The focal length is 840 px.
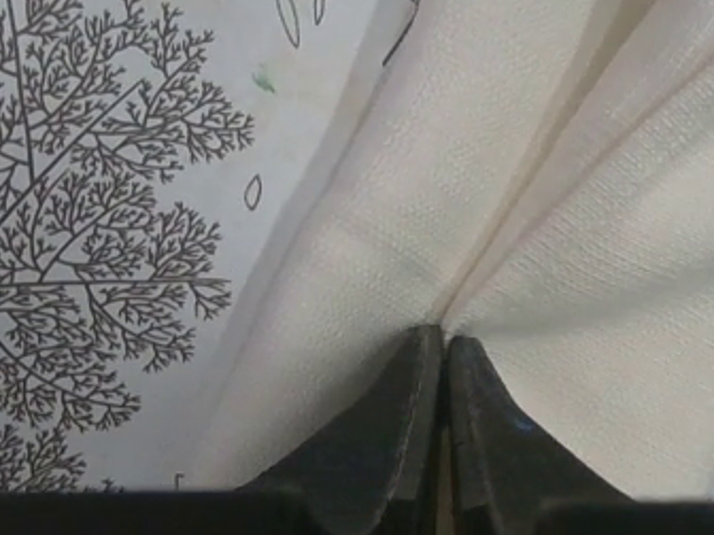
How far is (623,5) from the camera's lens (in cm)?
14.4

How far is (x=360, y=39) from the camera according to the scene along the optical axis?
0.142m

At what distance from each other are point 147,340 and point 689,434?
10.2 cm

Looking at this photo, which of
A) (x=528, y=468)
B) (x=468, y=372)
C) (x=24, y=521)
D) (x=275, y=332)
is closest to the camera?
(x=24, y=521)

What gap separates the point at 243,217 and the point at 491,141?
4.4 cm

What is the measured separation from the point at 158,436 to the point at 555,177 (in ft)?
0.258

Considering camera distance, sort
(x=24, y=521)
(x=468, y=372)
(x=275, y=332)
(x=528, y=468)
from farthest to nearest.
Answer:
(x=275, y=332) > (x=468, y=372) > (x=528, y=468) > (x=24, y=521)

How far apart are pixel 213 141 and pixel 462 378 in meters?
0.056

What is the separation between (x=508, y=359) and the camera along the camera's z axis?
149mm

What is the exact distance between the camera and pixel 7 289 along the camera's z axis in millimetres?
131

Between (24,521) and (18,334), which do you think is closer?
(24,521)

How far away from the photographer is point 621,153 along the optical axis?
0.132 meters

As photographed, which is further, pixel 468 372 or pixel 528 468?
pixel 468 372

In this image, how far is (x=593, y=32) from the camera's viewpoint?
0.144 meters

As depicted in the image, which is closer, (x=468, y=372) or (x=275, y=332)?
(x=468, y=372)

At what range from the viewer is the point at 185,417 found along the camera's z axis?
14.2 centimetres

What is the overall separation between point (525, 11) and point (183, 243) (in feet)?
0.226

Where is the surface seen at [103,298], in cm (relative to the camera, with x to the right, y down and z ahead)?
(-3.9, 0.5, 13.5)

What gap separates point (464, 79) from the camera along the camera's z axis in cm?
13.9

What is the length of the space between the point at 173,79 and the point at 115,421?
0.055 m

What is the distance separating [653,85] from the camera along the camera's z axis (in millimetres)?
130

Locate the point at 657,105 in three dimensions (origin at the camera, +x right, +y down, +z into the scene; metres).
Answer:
(0.049, -0.026, 0.131)

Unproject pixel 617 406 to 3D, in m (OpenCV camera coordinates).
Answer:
(0.050, 0.026, 0.154)
